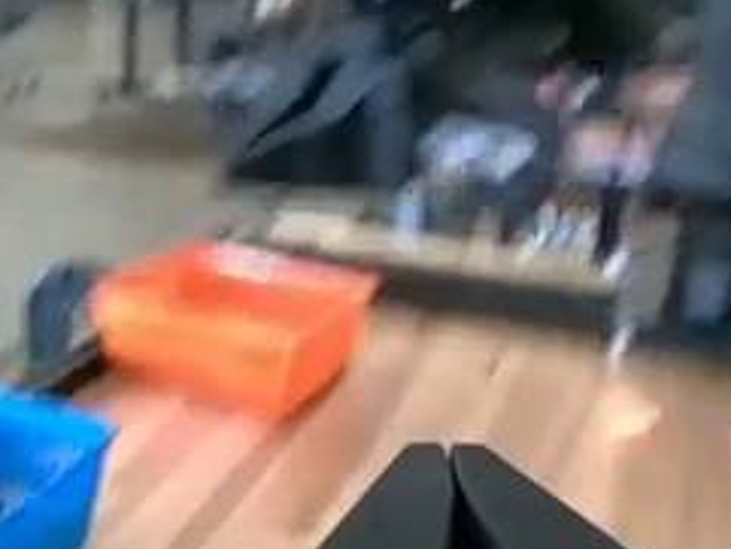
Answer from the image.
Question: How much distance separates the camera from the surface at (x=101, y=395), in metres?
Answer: Close to 0.605 m.

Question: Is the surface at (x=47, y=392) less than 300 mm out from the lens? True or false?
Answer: false

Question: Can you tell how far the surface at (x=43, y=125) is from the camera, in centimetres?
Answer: About 522.5 cm from the camera.

